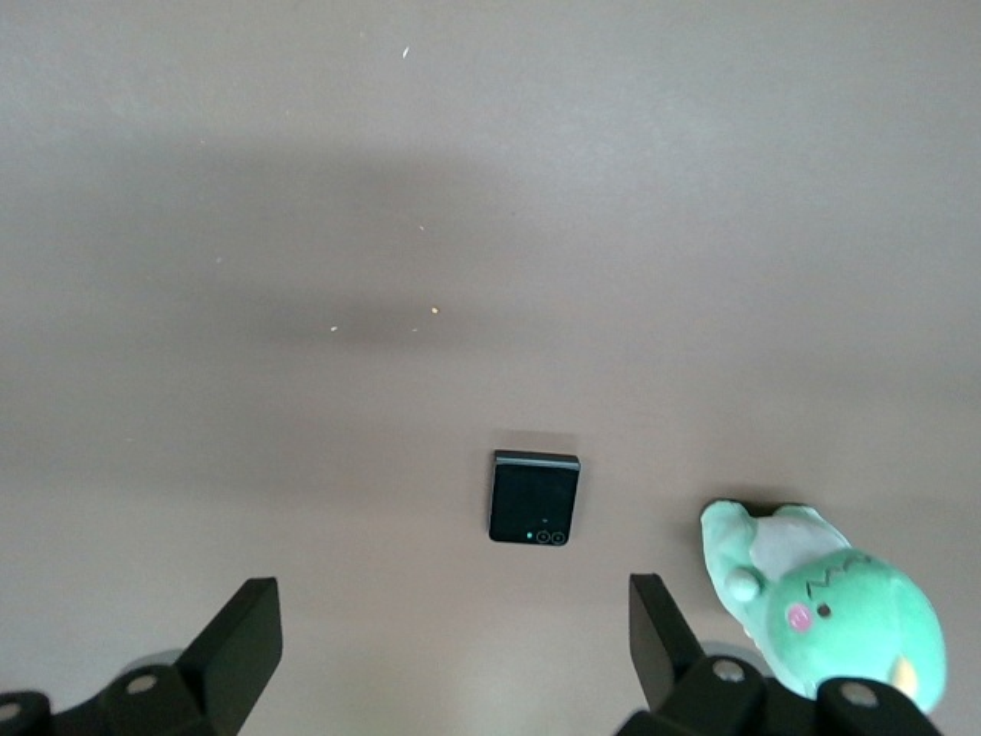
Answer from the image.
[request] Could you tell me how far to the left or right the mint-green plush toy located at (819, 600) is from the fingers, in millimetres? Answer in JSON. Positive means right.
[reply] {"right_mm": 222}
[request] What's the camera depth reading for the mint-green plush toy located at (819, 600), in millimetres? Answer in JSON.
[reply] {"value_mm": 378}
